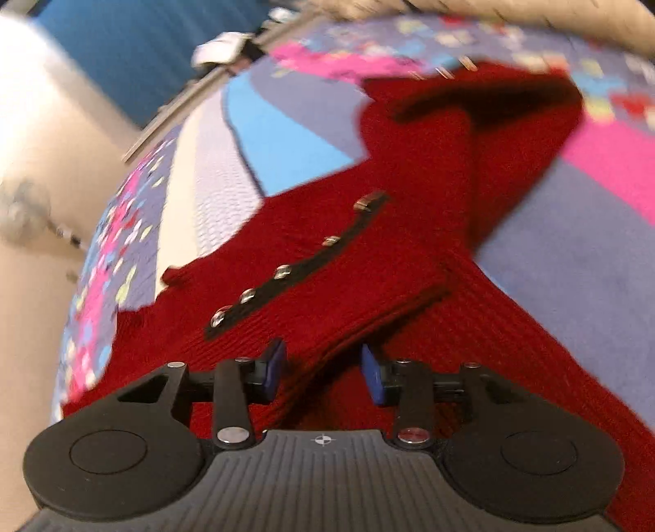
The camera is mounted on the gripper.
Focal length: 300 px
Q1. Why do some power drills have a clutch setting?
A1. The clutch limits the turning force so that screws aren't overdriven or stripped.

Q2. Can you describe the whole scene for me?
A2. A red knitted garment lies loosely spread and partly folded on a colourful patchwork-style cover. The black and grey gripper reaches in from the bottom of the view. Behind it are a pale surface, a blue area and a beige rolled or padded item, all out of focus.

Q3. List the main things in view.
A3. Red knitted garment, multicoloured cover, black gripper

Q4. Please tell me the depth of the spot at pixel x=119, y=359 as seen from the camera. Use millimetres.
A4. 298 mm

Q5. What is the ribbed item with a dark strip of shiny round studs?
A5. It is a red knitted sweater-like garment.

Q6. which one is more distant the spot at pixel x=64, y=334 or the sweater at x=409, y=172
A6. the spot at pixel x=64, y=334

